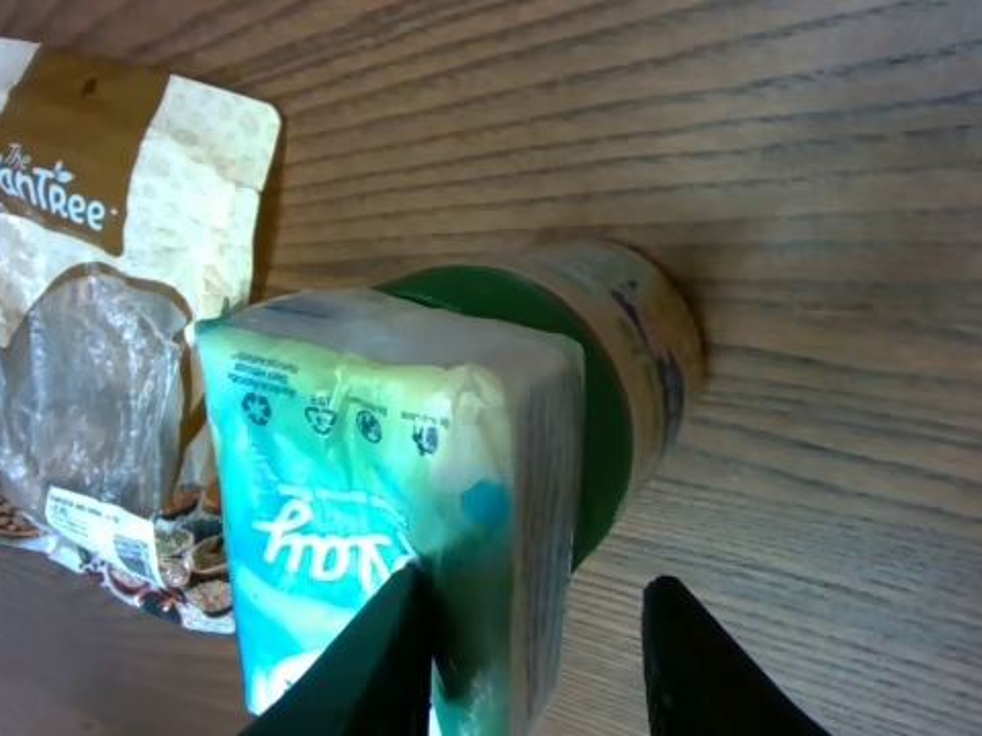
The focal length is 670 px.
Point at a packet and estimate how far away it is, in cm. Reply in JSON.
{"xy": [115, 154], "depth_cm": 22.2}
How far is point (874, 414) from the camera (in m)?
0.162
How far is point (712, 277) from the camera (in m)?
0.171
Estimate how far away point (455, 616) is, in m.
0.087
